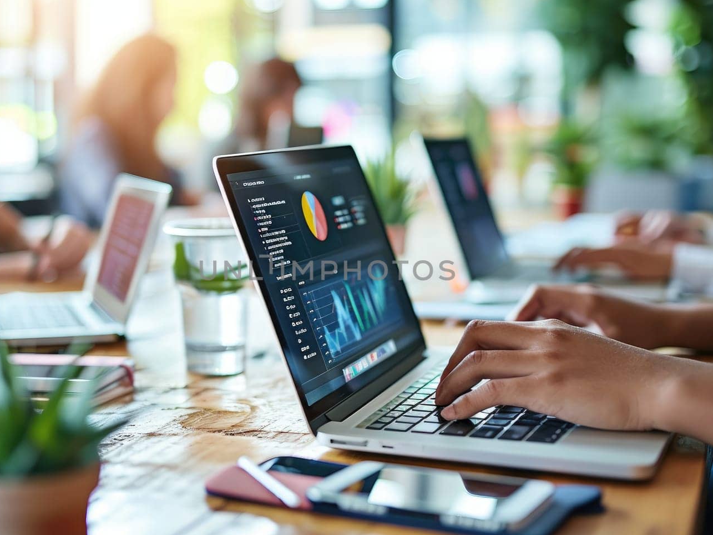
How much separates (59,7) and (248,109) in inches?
49.7

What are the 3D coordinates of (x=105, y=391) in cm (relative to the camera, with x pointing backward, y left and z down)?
(-97, 29, 14)

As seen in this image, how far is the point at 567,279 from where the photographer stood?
6.11ft

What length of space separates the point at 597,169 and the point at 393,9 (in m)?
1.95

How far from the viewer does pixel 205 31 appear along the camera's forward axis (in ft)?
18.4

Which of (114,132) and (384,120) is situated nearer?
(114,132)

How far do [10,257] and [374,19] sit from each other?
4696 millimetres

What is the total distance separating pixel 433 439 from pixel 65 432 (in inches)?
14.3

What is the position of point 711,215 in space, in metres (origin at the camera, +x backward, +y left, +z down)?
(-4.01, -1.66, -0.25)

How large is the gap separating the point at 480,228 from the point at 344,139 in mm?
3706

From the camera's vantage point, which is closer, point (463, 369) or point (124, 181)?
point (463, 369)

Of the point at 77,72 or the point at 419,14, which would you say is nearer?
the point at 77,72

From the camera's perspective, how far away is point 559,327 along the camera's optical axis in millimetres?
866

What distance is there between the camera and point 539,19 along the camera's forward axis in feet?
19.1

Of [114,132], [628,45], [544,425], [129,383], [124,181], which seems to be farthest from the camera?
[628,45]

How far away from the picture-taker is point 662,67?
19.1ft

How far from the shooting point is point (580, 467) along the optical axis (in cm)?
73

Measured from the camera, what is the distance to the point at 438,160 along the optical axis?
1833 mm

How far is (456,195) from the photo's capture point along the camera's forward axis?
6.06 feet

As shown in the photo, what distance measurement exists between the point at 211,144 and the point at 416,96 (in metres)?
2.13

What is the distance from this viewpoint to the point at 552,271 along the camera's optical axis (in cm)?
193

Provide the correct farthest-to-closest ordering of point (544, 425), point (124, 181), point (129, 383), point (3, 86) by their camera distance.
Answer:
point (3, 86) > point (124, 181) > point (129, 383) > point (544, 425)

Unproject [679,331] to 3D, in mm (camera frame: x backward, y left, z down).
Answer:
(-1220, -460, 90)
